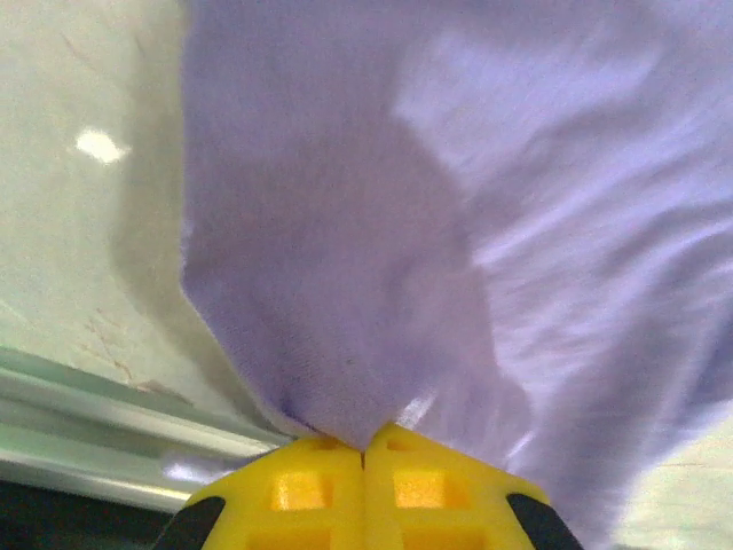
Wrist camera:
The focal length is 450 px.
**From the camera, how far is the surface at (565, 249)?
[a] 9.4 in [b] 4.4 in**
[b]

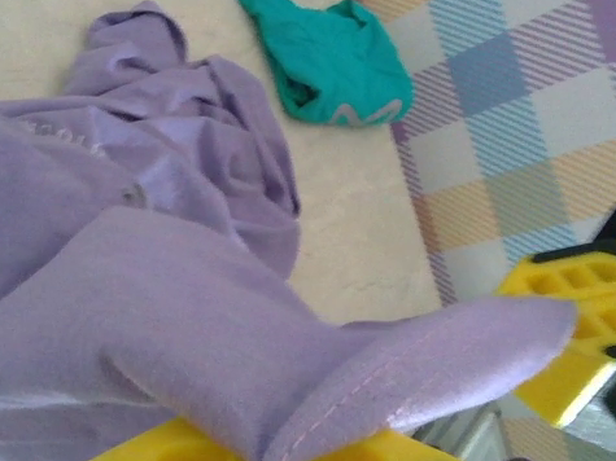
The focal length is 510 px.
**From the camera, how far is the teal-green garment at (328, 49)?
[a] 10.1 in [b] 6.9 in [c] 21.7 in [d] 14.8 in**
[c]

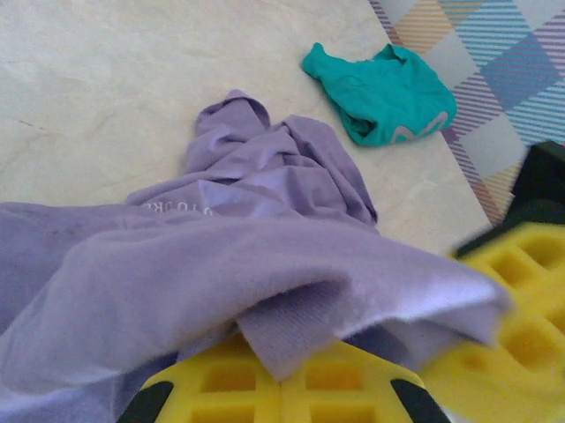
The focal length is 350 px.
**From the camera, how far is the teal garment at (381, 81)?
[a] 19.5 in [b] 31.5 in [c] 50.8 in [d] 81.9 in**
[a]

